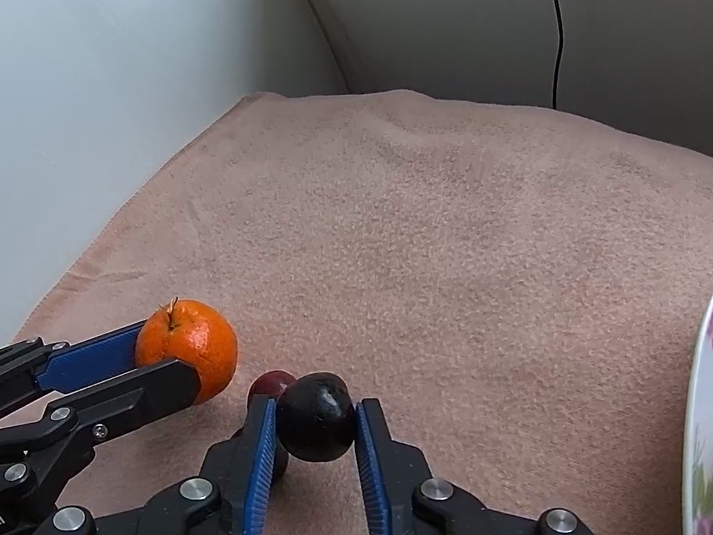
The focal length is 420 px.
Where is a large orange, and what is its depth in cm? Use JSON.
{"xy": [184, 330], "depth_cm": 14.6}
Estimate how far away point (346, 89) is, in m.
0.47
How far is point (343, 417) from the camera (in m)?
0.12
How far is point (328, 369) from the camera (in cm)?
16.9
